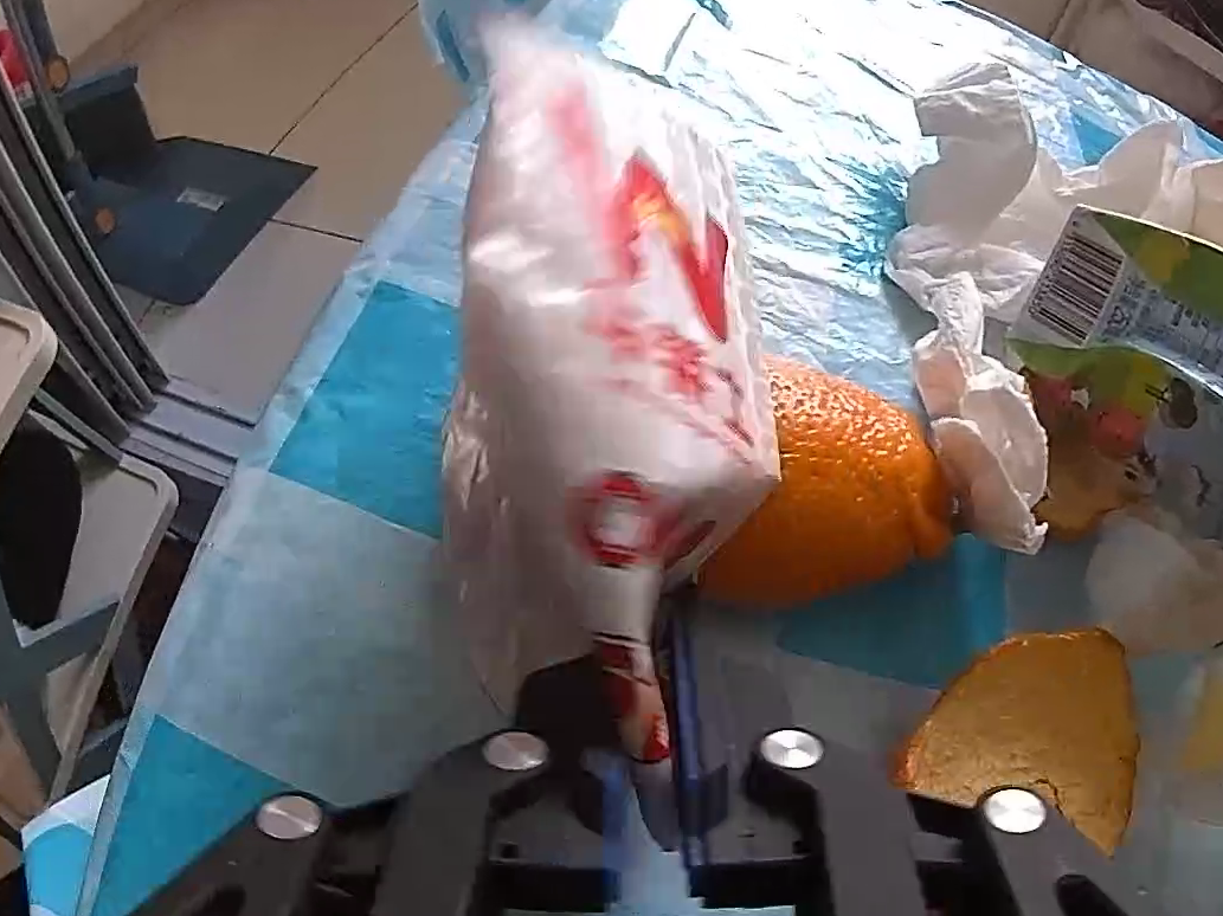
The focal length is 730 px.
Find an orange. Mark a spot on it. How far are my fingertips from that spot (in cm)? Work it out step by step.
Where the fingertips would meet: at (635, 614), depth ≈ 13.1 cm
Orange: at (831, 482), depth ≈ 12.8 cm
Forward = object depth − fingertip depth = 12.8 − 13.1 = -0.3 cm
Right of the fingertips ≈ 3.5 cm
Down from the fingertips ≈ -2.4 cm
Straight-line distance = √(forward² + right² + down²) = √((-0.3)² + 3.5² + (-2.4)²) = 4.3 cm
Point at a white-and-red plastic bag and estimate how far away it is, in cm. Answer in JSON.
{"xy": [606, 318], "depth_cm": 9.3}
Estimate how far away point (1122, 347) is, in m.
0.137
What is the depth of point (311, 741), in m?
0.116
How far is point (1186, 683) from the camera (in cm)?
12.5
